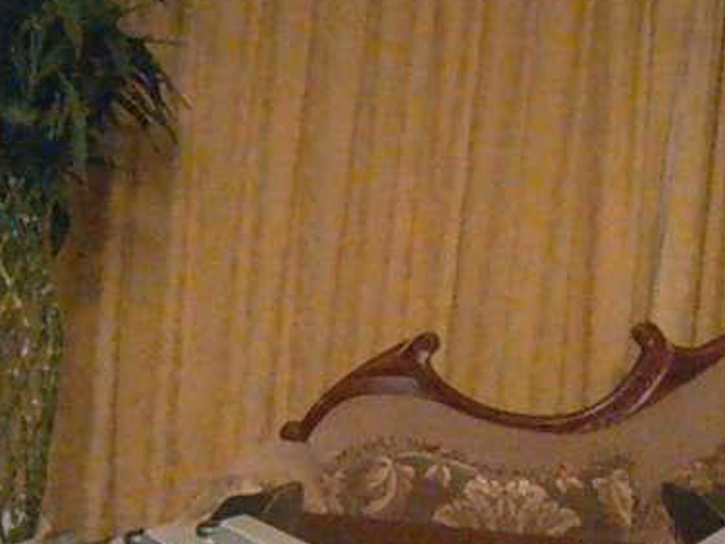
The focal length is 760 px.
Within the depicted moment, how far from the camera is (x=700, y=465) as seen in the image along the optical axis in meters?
1.601

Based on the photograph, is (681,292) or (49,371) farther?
(681,292)

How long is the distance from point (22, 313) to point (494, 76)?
149.3 centimetres

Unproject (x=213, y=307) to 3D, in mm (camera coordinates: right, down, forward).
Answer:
(-469, 116, 2475)

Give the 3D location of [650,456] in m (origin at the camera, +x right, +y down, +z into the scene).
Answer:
(0.690, 0.441, 1.736)

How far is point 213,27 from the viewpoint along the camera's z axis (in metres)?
2.465

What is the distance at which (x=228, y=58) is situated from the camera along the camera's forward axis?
2.460 metres

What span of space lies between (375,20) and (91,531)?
187.0 cm

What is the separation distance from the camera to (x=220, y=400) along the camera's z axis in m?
2.481

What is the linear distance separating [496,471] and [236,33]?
5.203ft

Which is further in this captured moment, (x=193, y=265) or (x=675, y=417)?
(x=193, y=265)

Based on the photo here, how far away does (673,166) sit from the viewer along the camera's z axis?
7.599 ft

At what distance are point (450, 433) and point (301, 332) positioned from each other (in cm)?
79.3

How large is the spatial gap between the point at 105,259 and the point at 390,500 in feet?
4.429

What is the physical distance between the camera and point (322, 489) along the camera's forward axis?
1624mm

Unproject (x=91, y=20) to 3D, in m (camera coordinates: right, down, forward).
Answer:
(-0.606, -0.566, 1.823)

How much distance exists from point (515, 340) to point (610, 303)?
320 mm

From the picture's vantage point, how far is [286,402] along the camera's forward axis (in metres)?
2.466

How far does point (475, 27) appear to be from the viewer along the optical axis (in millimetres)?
2388

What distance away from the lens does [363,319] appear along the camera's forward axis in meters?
2.435

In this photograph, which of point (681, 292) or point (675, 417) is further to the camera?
point (681, 292)
